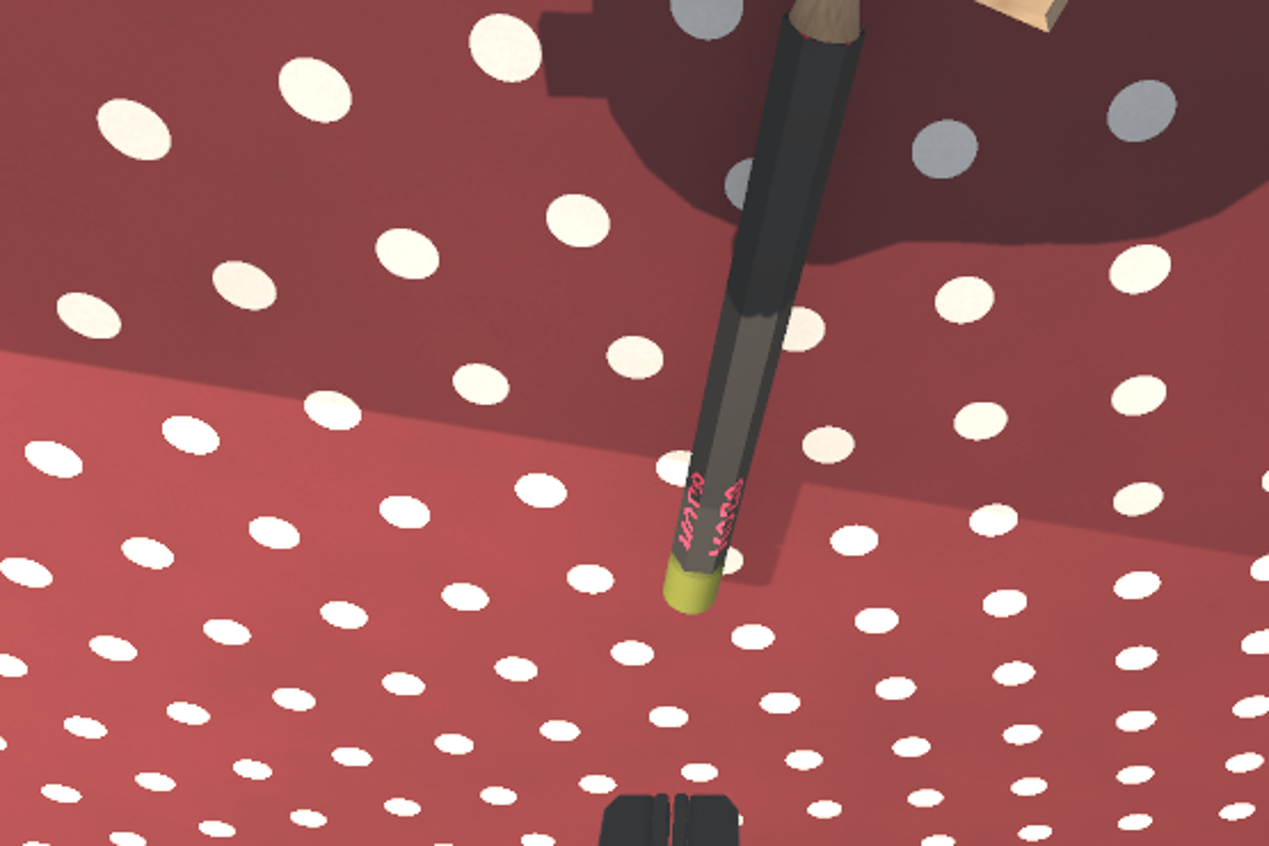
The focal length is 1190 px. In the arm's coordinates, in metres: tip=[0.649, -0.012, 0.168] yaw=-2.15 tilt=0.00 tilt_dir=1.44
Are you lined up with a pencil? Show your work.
Pencil: at (762, 282)
Going straight down, the gripper lands at: (700, 340)
Error right in the image ≈ 0.009 m
Error up in the image ≈ 0.018 m
Image right, in the arm's axes = (cos(yaw), sin(yaw)) = (cos(-2.15), sin(-2.15)) = (-0.547, -0.837)
Image up, in the arm's axes = (-sin(yaw), cos(yaw)) = (0.837, -0.547)
Move = error right × image right + error up × image up = 0.009 × (-0.547, -0.837) + 0.018 × (0.837, -0.547) = (0.010, -0.017) m
New position = tip + move = (0.649, -0.012) + (0.010, -0.017) = (0.659, -0.029) m
Distance to move = √(0.010² + (-0.017)²) = 0.01972 m
Lined up (within 0.02 m)? 0.01972 < 0.02, so yes
